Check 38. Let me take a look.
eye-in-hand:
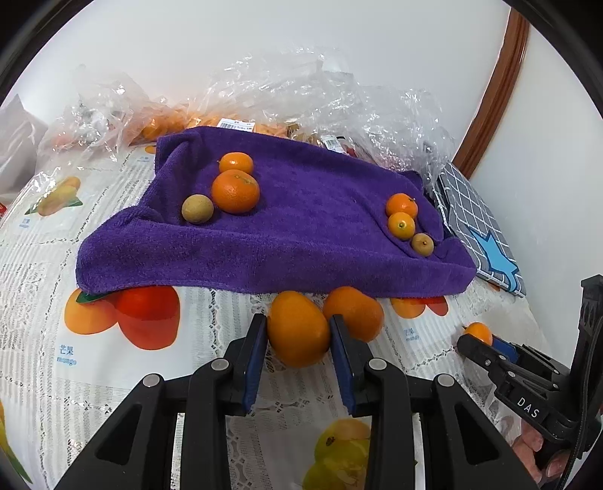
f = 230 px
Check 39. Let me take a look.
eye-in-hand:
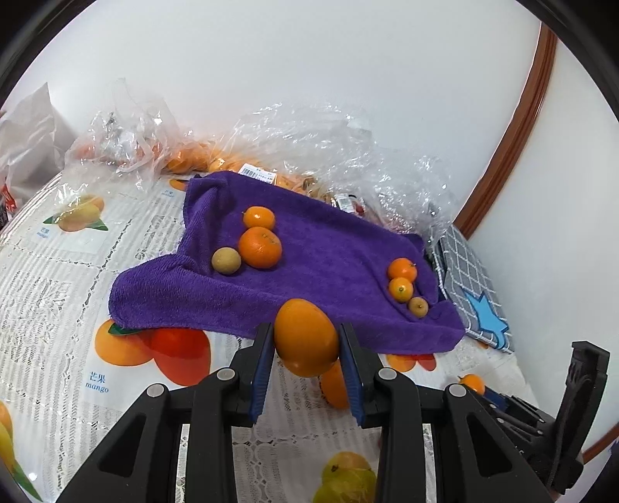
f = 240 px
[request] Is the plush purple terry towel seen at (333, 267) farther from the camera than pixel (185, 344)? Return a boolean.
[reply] true
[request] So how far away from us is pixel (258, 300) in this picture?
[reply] ~16 cm
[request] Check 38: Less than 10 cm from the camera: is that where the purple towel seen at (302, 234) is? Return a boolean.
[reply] false
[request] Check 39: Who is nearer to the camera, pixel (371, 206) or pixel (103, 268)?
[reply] pixel (103, 268)
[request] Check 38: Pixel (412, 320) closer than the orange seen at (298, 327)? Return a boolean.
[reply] false
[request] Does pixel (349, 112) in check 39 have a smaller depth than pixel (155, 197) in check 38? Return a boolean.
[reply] false
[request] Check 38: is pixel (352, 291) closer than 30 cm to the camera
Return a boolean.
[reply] true
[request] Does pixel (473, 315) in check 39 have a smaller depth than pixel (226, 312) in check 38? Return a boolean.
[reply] false
